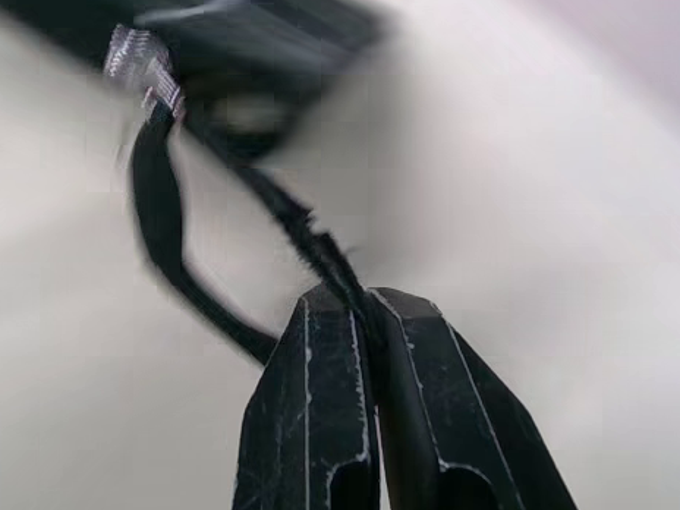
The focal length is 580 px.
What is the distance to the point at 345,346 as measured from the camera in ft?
0.23

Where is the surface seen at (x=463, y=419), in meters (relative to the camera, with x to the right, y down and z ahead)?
(0.013, 0.018, 0.064)

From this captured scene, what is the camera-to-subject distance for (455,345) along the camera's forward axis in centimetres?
7.3

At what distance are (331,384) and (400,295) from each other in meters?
0.02

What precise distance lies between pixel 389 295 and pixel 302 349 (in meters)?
0.02

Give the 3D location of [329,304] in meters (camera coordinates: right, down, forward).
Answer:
(-0.002, 0.007, 0.081)

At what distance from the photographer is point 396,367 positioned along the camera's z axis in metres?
0.07

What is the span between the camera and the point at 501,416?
0.07m

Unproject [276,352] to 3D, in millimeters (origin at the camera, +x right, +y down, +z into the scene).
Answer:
(-8, 12, 74)

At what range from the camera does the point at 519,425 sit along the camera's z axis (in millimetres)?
66

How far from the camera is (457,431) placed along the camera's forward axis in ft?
0.21

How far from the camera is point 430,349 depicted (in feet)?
0.24

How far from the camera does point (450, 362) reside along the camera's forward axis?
0.232 feet

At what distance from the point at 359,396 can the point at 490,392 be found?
16 mm

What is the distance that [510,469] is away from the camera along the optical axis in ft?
0.20
